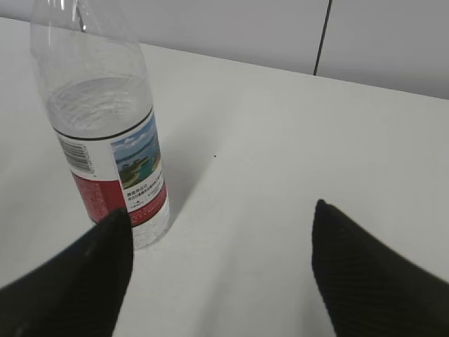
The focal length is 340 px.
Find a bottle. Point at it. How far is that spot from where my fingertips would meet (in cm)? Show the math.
Where the fingertips would meet: at (222, 228), depth ≈ 12.1 cm
Bottle: at (105, 126), depth ≈ 21.0 cm
Forward = object depth − fingertip depth = 21.0 − 12.1 = 8.9 cm
Right of the fingertips ≈ -7.2 cm
Down from the fingertips ≈ -4.4 cm
Total distance = √(forward² + right² + down²) = √(8.9² + (-7.2)² + (-4.4)²) = 12.3 cm
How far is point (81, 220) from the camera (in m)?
0.323
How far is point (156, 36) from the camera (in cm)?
60.2
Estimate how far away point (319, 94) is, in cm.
48.6
